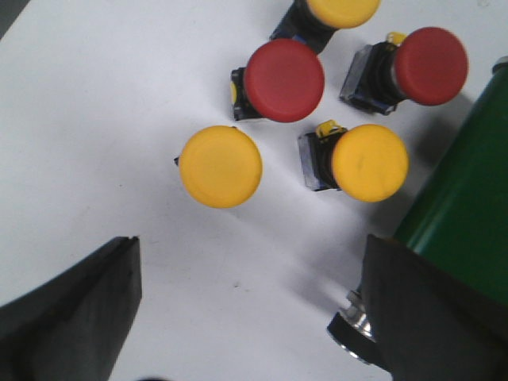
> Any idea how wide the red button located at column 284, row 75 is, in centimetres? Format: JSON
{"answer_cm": 3.7}
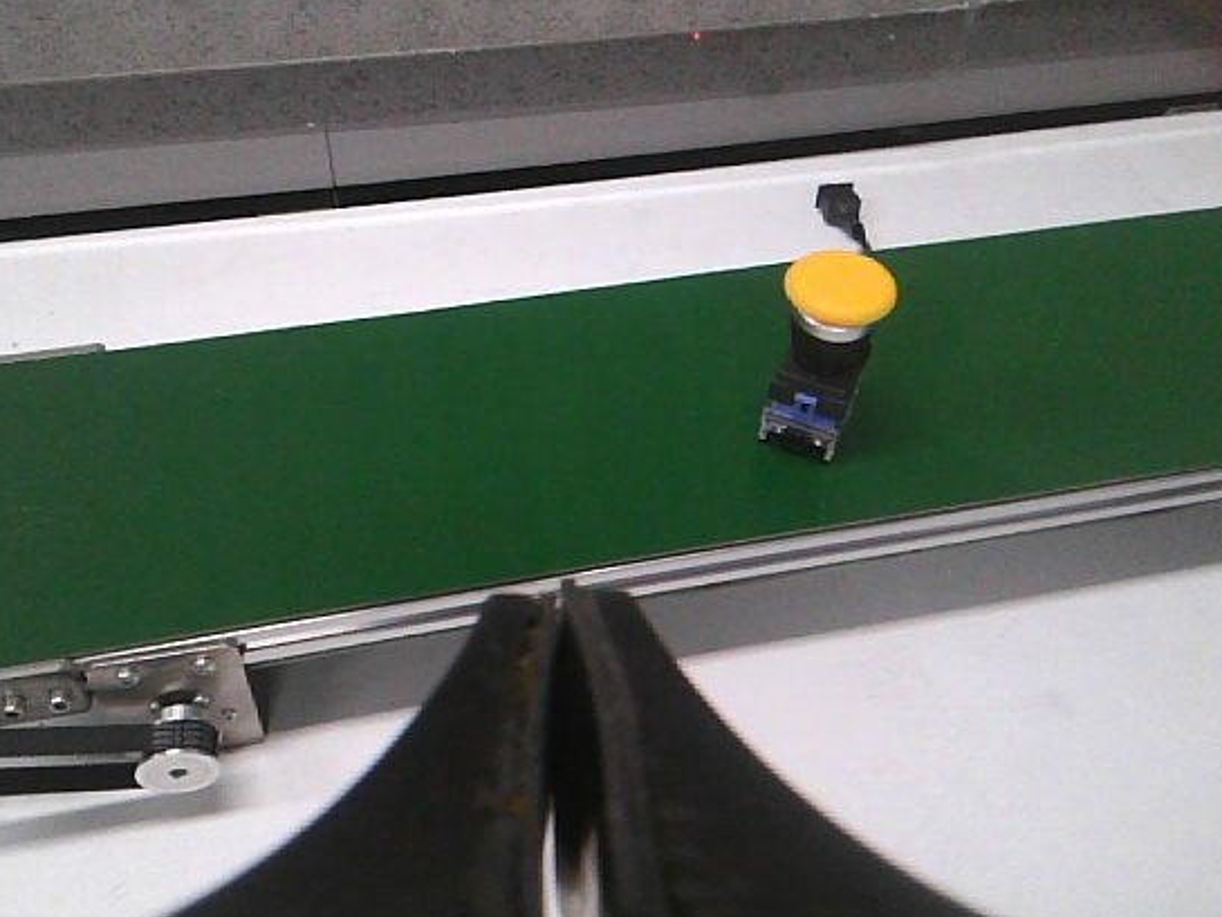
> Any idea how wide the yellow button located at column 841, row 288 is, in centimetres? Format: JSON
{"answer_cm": 3.7}
